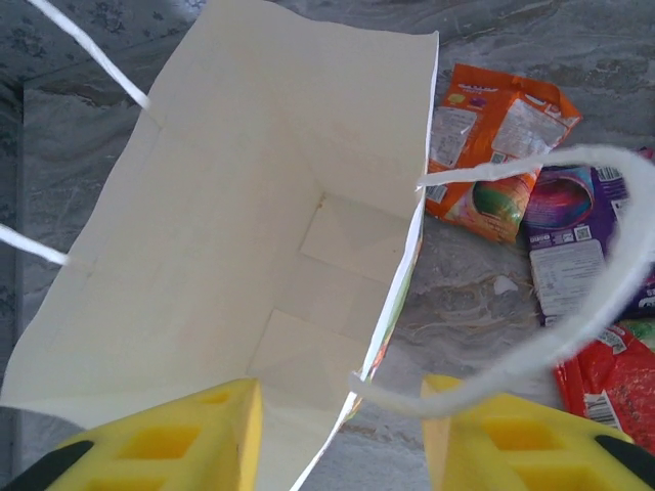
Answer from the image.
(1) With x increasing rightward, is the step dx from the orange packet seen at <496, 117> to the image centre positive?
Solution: no
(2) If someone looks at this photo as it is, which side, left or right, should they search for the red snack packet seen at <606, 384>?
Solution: right
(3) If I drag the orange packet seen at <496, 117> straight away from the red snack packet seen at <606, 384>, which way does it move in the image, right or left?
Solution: left
